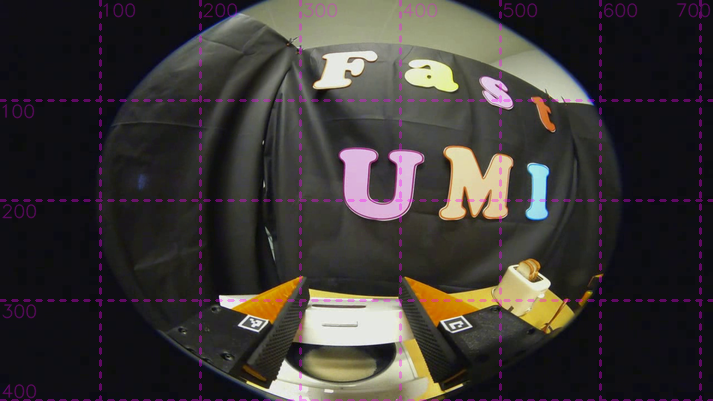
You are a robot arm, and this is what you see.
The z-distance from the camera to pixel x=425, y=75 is 527 mm.
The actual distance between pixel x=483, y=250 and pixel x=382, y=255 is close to 435 mm.
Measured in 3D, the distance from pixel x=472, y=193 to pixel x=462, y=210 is 79 mm.
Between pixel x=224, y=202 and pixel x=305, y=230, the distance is 324 mm.
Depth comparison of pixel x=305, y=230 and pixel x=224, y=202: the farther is pixel x=305, y=230.
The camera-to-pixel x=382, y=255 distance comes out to 652 mm.
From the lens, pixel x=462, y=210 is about 569 mm away.
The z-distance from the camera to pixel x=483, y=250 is 584 mm.
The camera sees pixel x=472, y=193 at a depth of 553 mm.
